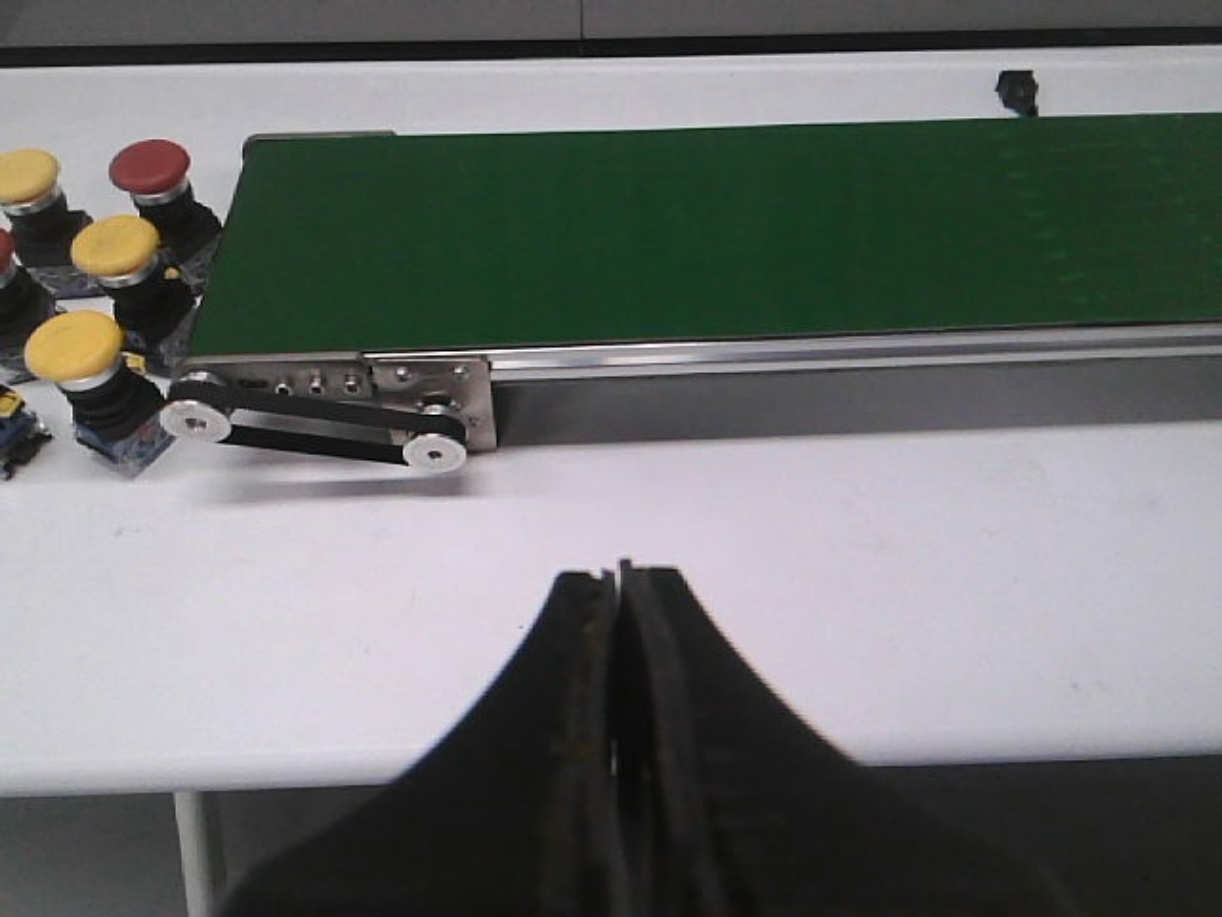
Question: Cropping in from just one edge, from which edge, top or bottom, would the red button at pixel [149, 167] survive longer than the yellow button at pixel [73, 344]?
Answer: bottom

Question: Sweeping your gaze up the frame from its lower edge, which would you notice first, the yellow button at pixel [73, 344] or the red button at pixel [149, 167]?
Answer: the yellow button

